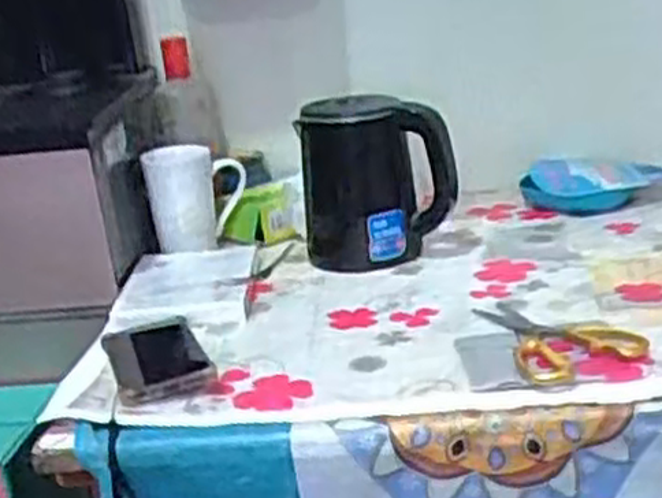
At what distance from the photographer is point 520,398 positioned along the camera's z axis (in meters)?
0.768

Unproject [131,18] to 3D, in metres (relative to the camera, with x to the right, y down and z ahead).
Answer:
(-0.229, -0.266, 1.214)

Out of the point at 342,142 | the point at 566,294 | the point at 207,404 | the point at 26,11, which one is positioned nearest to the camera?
the point at 207,404

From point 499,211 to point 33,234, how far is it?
0.534 metres

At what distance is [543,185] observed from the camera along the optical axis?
119.3 cm

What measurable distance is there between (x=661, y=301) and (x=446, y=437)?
28.5cm

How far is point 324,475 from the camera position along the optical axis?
0.770 m

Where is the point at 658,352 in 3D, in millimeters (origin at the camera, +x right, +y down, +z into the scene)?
(268, 84, 809)

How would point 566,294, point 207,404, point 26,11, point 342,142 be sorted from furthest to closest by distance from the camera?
point 26,11 → point 342,142 → point 566,294 → point 207,404

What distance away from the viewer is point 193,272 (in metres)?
1.060

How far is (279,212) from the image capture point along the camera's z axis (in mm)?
1173

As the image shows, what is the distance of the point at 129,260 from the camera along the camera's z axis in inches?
42.37

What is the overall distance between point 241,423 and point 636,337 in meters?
0.335

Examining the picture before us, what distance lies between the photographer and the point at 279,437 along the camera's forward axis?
764 millimetres

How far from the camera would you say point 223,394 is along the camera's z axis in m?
0.829

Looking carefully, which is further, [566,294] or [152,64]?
[152,64]

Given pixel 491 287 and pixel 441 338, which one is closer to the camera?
pixel 441 338

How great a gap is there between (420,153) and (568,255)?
0.616ft

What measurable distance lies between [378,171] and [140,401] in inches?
15.79

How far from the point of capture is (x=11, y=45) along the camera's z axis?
1.278 meters

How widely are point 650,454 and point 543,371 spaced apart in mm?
105

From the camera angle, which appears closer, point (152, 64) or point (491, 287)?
point (491, 287)

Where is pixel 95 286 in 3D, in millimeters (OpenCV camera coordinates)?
(-237, 39, 1039)
